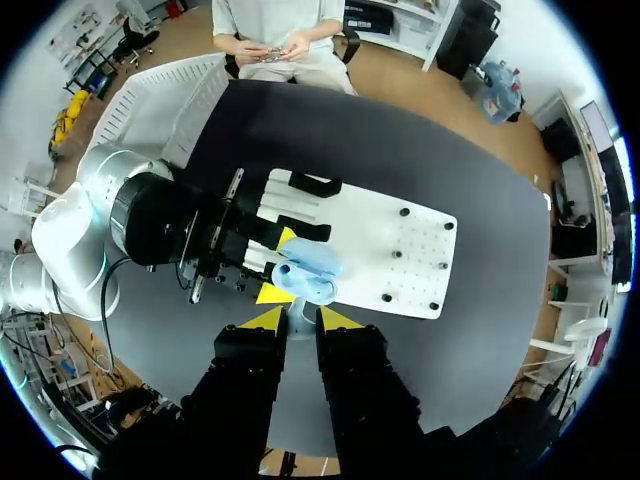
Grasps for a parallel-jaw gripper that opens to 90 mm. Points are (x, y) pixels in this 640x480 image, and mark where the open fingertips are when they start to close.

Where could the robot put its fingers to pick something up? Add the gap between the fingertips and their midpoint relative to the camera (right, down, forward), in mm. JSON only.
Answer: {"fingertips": [[310, 203], [318, 175]], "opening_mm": 42, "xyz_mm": [8, -60, 281]}

